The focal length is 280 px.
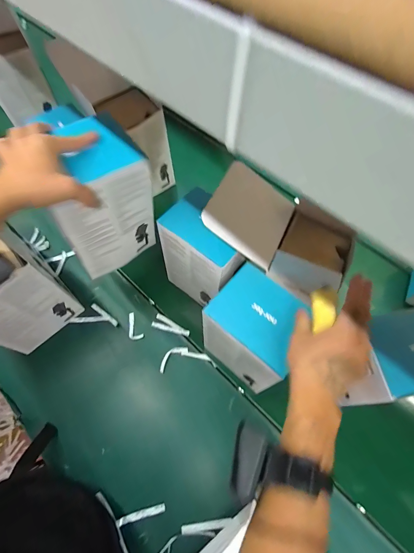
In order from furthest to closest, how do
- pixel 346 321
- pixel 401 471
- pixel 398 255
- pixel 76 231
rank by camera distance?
pixel 401 471 → pixel 76 231 → pixel 346 321 → pixel 398 255

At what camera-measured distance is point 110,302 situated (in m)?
0.675

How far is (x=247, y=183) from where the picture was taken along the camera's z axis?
20.75 inches

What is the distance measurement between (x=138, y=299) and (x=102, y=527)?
40.8 centimetres

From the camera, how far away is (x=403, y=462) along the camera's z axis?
69.3 cm

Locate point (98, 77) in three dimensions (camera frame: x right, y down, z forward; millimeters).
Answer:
(-212, -387, 550)

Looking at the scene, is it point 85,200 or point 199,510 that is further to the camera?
point 199,510

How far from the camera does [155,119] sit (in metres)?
0.632

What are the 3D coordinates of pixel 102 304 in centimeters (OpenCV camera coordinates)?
(-24.8, 6.7, 67.0)

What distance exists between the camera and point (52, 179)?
32.8 centimetres

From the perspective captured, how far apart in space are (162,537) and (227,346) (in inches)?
14.33

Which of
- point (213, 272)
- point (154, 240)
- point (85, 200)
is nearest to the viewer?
point (85, 200)

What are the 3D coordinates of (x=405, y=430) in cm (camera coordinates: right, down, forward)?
(51.1, 39.7, 72.8)

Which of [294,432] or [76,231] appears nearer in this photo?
[294,432]

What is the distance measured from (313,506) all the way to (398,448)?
649 millimetres

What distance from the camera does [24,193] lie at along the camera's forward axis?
31.9 cm

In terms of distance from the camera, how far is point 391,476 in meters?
0.694

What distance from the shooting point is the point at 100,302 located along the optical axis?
67.5 centimetres

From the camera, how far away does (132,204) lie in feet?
1.489

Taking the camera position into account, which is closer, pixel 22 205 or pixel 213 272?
pixel 22 205

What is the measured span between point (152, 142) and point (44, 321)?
1.534 feet

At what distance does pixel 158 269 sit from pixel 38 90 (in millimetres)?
675

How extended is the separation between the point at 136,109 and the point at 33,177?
0.405m
